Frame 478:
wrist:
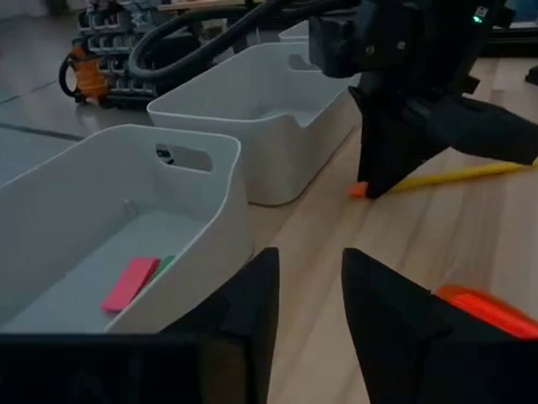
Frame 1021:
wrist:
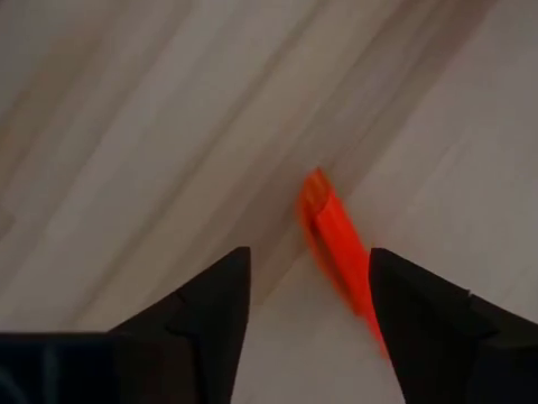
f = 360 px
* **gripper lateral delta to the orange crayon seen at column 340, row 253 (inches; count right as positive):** 0.4
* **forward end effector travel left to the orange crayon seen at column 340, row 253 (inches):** 0.6
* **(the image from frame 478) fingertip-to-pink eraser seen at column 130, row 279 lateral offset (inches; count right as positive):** -4.5
